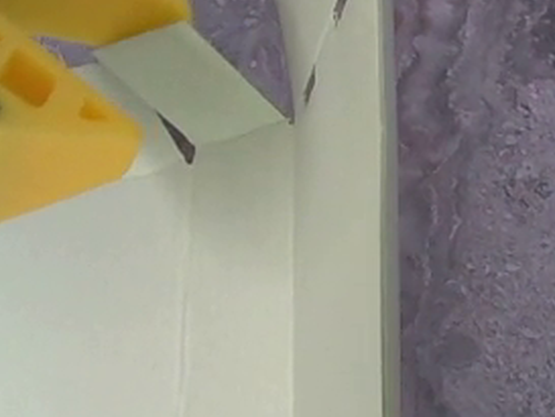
1. Of the spot at column 212, row 23 and the spot at column 432, row 281, which one is farther from the camera?
the spot at column 212, row 23
2. Say the depth of the spot at column 114, row 399. Roughly is fine.
0.25m
3. Give me the range from the camera to the spot at column 450, row 110. Roughly is fine.
0.28m
